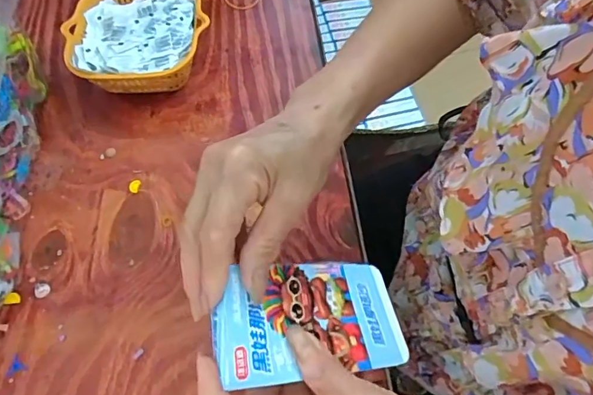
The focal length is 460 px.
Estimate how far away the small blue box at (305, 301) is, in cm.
27.9
